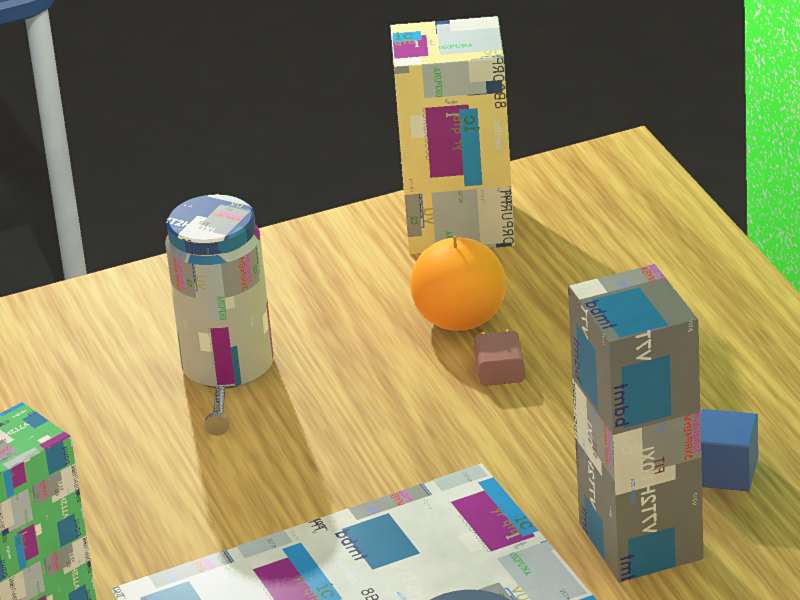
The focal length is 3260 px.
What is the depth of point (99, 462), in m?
2.471
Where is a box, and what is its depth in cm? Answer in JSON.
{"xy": [637, 421], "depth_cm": 223.7}
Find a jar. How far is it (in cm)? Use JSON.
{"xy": [219, 291], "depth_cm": 248.3}
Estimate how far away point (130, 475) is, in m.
2.455
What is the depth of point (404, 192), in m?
2.646
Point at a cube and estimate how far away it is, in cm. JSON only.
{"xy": [728, 449], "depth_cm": 236.7}
